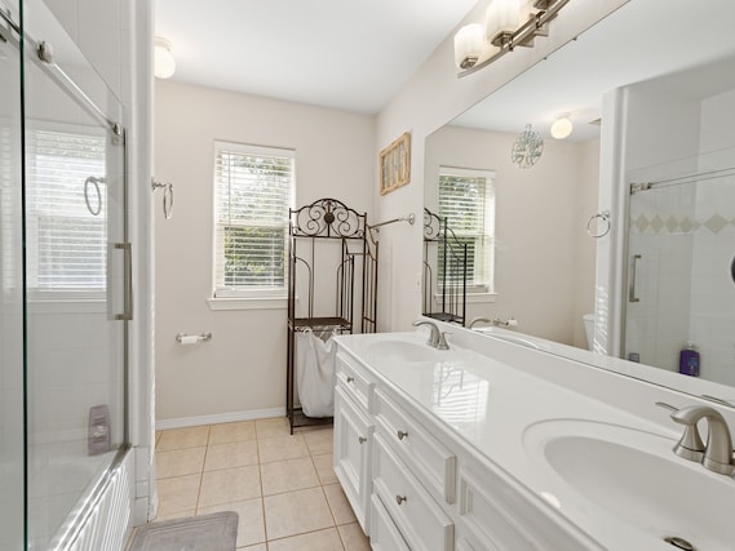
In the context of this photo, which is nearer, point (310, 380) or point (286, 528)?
point (286, 528)

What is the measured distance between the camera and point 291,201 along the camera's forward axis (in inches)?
113

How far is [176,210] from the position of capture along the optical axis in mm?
2562

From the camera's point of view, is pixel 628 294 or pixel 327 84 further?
pixel 327 84

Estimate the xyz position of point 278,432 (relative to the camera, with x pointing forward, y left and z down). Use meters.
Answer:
(2.60, 0.65, 1.14)

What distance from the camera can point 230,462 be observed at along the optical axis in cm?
221

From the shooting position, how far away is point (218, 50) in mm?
2154

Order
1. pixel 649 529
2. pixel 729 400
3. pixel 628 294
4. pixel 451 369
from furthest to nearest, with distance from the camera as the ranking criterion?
pixel 451 369 → pixel 628 294 → pixel 729 400 → pixel 649 529

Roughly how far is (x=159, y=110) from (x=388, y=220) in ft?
5.88

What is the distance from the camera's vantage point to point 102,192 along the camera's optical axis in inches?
59.6

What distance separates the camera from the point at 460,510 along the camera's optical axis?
0.88 m

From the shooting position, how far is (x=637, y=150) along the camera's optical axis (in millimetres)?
1062

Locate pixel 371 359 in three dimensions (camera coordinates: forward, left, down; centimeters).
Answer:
(158, -1, 37)

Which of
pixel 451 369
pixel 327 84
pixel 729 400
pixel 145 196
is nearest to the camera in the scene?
pixel 729 400

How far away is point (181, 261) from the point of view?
259 centimetres

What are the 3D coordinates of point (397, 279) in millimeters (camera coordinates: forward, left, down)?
(2599, -210, 28)

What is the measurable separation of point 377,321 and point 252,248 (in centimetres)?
115

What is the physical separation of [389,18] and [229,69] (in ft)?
3.72

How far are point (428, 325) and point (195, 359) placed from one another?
175 centimetres

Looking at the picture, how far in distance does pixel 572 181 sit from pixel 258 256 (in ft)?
7.24

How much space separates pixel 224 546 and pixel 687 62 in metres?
2.32

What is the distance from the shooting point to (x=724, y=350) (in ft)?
2.88
